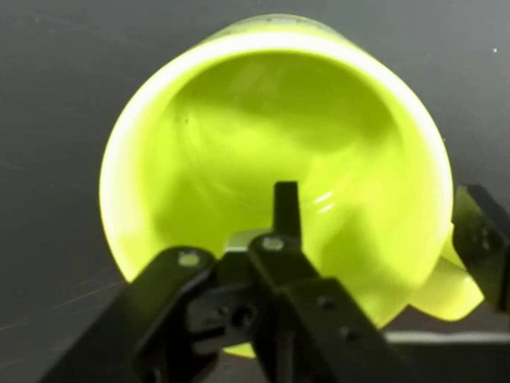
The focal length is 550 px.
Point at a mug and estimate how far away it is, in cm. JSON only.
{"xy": [280, 109], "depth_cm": 21.7}
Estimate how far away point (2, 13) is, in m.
0.212
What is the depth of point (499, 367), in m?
0.090
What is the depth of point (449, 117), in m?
0.224
